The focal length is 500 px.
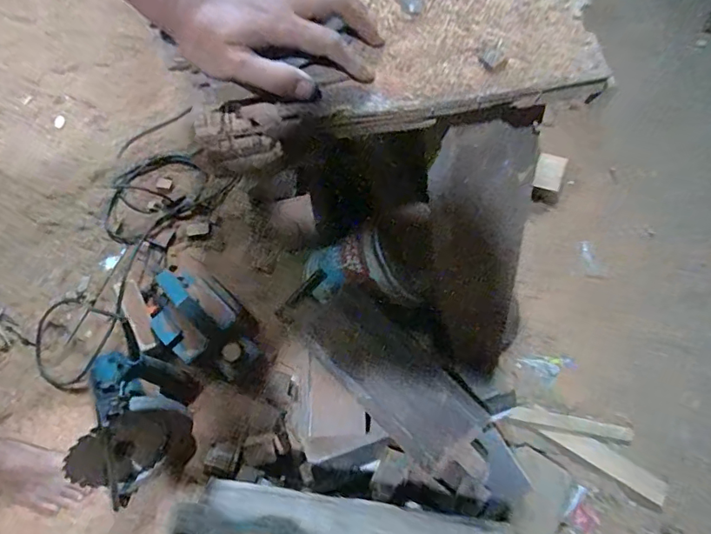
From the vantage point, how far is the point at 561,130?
141.2cm

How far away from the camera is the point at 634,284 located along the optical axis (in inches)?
48.59

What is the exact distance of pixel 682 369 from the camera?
1187 mm

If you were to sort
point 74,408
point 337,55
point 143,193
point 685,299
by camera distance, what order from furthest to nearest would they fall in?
1. point 685,299
2. point 143,193
3. point 74,408
4. point 337,55

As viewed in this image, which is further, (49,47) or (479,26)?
(49,47)

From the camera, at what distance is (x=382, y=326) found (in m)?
0.851

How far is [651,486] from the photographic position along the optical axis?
3.304ft

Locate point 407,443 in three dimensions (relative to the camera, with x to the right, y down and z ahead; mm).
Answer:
(85, 290, 828)

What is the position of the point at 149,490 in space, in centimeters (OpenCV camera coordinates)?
(-38.5, 41.6, 93.6)

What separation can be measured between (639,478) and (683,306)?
1.500 ft

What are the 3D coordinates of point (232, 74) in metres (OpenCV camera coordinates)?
(-0.093, -0.145, 0.378)

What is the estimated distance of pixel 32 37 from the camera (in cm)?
132.0

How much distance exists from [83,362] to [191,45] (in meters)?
0.847

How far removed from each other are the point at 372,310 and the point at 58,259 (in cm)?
71.6

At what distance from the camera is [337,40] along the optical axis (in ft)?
1.288

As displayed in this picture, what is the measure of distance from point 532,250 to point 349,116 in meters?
0.988

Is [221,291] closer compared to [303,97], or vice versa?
[303,97]

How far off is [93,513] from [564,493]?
88.7 centimetres

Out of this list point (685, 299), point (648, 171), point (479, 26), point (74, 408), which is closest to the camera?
point (479, 26)

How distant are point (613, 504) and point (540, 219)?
0.676 m

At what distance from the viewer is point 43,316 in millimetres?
1038

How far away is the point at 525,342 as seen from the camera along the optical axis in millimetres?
1155

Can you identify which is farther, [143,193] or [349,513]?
[143,193]
